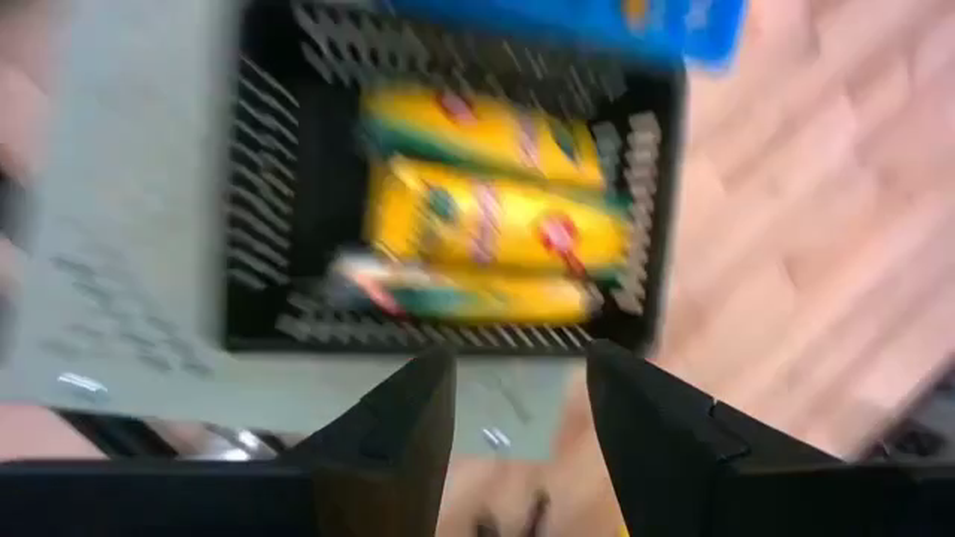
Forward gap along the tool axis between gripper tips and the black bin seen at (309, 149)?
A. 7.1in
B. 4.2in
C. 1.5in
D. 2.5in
B
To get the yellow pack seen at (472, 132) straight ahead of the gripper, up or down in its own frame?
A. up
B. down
A
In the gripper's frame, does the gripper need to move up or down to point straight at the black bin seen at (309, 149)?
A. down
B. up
B
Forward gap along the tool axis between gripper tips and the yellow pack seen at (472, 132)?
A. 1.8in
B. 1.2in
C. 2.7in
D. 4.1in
D
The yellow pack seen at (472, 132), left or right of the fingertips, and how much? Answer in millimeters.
14mm left.
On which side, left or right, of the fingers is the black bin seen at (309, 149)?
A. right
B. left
B
